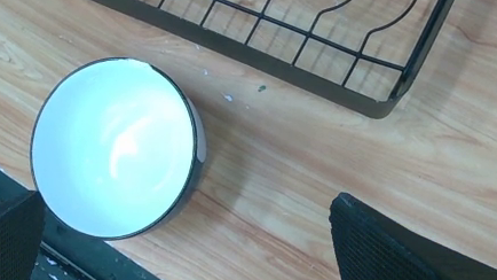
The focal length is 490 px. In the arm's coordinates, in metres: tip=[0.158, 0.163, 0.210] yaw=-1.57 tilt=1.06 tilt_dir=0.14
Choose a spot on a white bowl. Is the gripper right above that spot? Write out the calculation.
White bowl: at (119, 140)
Where the gripper would land: (267, 217)
Error right in the picture ~ -0.100 m
Error up in the picture ~ 0.053 m
Picture right, in the arm's axes = (cos(yaw), sin(yaw)) = (cos(-1.57), sin(-1.57)) = (0.001, -1.000)
Picture up, in the arm's axes = (-sin(yaw), cos(yaw)) = (1.000, 0.001)
Move = error right * picture right + error up * picture up = -0.100 * (0.001, -1.000) + 0.053 * (1.000, 0.001) = (0.053, 0.100) m
New position = tip + move = (0.158, 0.163) + (0.053, 0.100) = (0.211, 0.263) m
Length of the move = sqrt(0.053**2 + 0.100**2) = 0.113 m
Lined up (within 0.02 m)? 0.113 >= 0.02, so no
